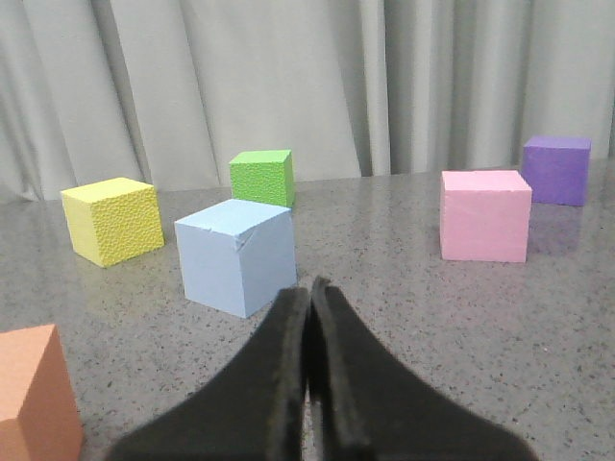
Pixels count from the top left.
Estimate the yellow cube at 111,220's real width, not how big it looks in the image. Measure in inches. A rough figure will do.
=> approximately 3 in
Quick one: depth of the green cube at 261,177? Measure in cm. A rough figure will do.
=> approximately 51 cm
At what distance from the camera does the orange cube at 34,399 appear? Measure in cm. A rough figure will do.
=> approximately 17 cm
